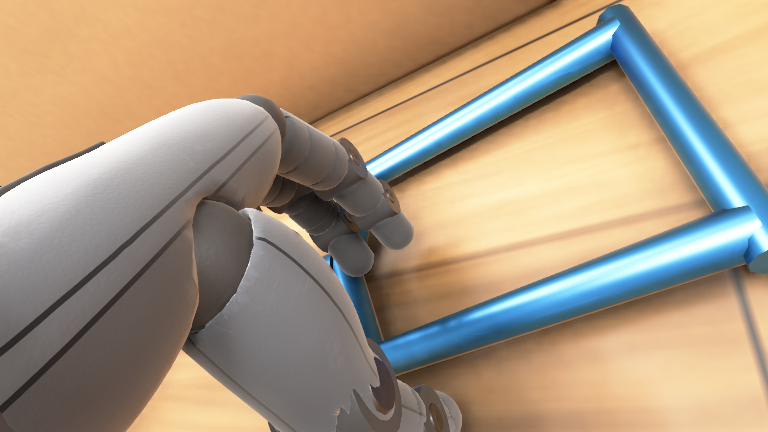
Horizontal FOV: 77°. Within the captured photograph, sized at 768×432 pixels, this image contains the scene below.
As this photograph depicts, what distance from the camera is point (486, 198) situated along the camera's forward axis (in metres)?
0.207

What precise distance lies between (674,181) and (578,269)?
0.156 feet

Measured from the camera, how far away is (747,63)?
16.6 centimetres

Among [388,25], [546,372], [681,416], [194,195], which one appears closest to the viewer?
[194,195]

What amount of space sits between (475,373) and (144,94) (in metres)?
0.306

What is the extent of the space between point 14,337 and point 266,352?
4.0 cm

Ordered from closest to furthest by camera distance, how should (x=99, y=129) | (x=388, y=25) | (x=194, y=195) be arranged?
(x=194, y=195)
(x=388, y=25)
(x=99, y=129)

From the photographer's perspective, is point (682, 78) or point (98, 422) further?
point (682, 78)

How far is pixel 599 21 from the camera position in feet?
0.652

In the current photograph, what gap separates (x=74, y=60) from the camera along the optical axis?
33.0 cm

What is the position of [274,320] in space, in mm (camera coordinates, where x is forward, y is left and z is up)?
(86, 19, -19)

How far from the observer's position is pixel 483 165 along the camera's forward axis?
0.219 m

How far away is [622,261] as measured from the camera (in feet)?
0.458

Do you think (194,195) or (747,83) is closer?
(194,195)

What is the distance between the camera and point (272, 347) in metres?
0.087

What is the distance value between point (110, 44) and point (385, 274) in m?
0.243

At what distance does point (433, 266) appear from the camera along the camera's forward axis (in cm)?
20.5

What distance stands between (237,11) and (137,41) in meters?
0.078

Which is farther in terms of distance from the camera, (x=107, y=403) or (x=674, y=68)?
(x=674, y=68)

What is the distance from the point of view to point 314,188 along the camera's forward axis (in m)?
0.168

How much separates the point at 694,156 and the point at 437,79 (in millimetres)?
163

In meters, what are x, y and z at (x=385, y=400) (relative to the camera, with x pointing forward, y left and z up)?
(0.106, 0.000, -0.041)

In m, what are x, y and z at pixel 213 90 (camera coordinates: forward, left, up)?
(0.334, 0.118, 0.087)
